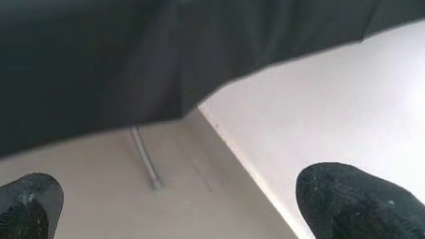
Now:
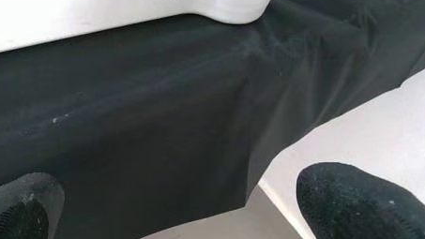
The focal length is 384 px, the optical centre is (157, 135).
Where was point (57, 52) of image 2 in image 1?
out of view
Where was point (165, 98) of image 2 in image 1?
out of view
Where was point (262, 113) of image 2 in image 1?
[194, 26]
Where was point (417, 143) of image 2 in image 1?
[380, 120]
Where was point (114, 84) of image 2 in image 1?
out of view
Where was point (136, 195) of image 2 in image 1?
[68, 93]
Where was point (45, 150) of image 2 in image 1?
out of view
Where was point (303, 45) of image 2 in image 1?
out of view
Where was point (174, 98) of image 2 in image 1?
out of view
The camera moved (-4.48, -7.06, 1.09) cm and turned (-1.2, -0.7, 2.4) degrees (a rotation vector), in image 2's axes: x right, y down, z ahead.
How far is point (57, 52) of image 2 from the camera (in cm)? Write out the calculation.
Same point in image 1: out of view, so can't triangulate
Depth ≈ 21.2 cm
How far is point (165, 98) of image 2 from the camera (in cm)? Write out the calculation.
Same point in image 1: out of view, so can't triangulate
Depth ≈ 21.7 cm
